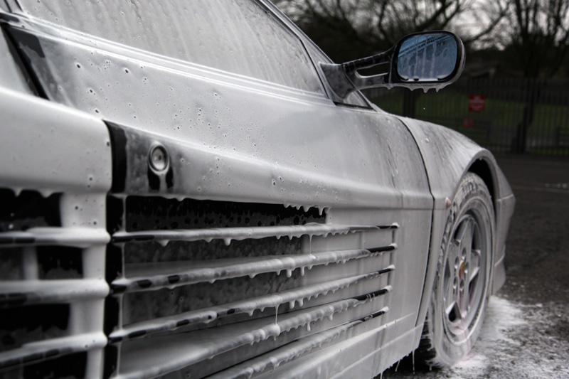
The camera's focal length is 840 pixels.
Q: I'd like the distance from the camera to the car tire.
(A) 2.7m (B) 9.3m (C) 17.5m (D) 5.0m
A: (A) 2.7m
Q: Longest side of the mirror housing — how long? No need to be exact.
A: 0.3m
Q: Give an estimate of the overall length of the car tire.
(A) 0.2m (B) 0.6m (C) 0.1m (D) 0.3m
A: (B) 0.6m
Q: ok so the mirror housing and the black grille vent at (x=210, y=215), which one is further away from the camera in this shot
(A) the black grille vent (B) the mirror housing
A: (B) the mirror housing
